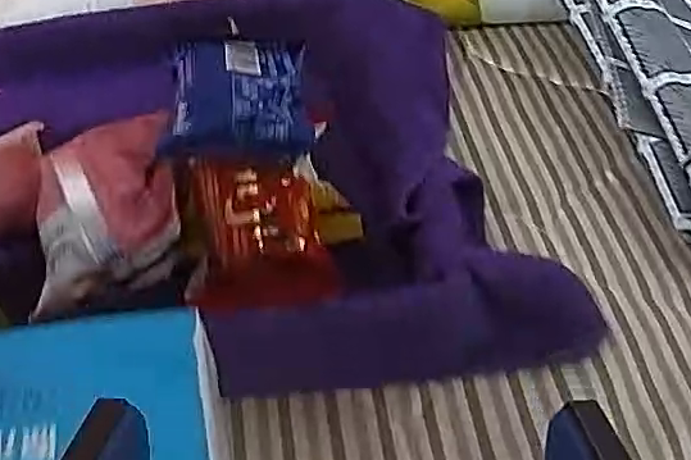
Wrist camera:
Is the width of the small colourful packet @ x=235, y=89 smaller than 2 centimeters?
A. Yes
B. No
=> B. No
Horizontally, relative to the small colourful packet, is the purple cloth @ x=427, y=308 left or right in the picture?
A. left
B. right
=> B. right
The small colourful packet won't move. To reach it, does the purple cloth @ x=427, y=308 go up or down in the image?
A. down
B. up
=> B. up
